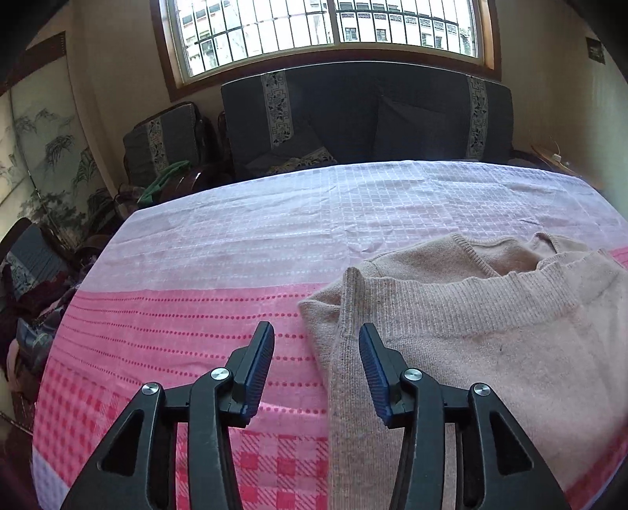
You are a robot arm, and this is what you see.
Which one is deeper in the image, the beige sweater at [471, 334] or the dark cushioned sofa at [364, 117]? dark cushioned sofa
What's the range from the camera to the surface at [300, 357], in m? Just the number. 0.178
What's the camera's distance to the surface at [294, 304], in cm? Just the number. 21.4
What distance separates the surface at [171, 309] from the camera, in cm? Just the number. 22.9
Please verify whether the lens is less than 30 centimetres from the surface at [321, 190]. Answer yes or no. No.
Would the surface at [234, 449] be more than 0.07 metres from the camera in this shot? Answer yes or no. Yes.
